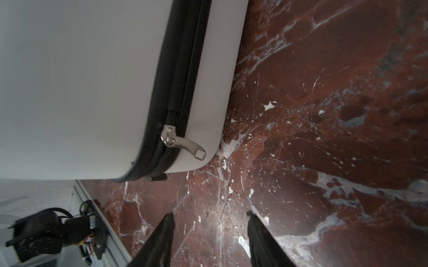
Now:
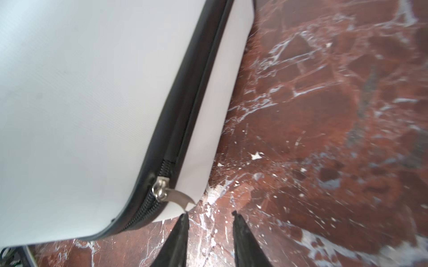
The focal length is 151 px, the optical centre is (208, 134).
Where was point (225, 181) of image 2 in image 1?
[239, 135]
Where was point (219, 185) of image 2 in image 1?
[233, 140]
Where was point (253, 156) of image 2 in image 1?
[265, 106]
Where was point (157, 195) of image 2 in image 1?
[165, 141]
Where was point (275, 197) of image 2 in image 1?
[289, 144]
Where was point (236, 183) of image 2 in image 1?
[249, 136]
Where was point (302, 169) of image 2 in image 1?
[320, 111]
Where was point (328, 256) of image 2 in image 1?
[345, 195]
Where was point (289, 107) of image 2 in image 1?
[307, 44]
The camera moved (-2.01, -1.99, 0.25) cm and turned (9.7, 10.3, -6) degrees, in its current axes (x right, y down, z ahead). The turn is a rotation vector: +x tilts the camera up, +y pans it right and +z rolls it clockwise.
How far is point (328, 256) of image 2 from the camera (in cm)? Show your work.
In image 1: (345, 195)
Lens distortion: small, but non-square pixels can throw off triangulation
Depth ≈ 13.5 cm
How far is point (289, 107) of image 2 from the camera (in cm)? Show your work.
In image 1: (307, 44)
Lens distortion: small, but non-square pixels can throw off triangulation
Depth ≈ 19.3 cm
